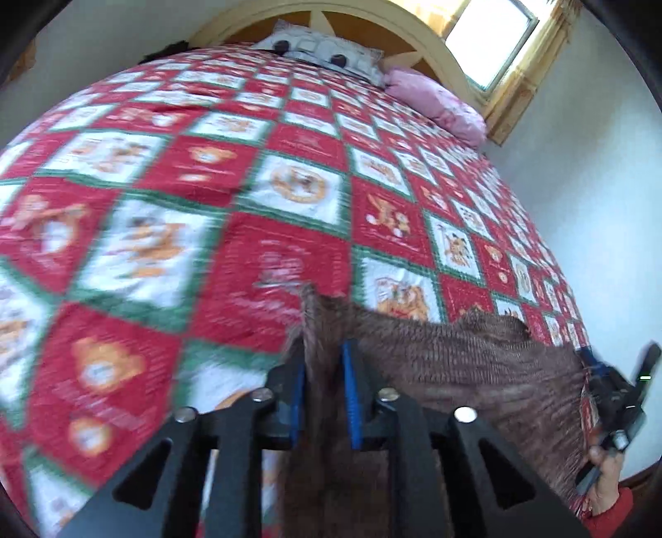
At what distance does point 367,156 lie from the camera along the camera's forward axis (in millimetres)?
310

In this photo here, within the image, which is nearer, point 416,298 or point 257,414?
point 257,414

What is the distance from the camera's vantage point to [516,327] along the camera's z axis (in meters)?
0.21

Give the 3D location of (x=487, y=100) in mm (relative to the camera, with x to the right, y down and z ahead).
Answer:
(1047, -1167, 1044)

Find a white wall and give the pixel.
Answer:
(588, 166)

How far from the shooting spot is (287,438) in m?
0.06

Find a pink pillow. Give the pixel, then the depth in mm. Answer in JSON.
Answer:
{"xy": [439, 104], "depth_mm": 844}

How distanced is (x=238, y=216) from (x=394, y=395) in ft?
0.49

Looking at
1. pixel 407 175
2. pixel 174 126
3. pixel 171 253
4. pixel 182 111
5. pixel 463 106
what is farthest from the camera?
pixel 463 106

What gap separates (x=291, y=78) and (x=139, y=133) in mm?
485

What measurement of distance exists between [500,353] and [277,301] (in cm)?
19.4

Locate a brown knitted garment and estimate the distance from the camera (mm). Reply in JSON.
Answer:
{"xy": [464, 364], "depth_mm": 155}

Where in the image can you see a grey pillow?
(327, 46)

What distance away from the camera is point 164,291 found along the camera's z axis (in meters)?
0.12

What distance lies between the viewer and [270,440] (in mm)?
63

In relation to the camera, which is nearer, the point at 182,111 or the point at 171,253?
the point at 171,253

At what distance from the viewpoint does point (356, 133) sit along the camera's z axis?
1.184 feet

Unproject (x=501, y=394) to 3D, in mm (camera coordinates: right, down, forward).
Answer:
(142, 89, 152)

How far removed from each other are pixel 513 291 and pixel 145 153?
18.23 inches

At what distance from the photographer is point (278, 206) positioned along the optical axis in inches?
7.36

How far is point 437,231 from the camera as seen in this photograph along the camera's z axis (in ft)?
0.87
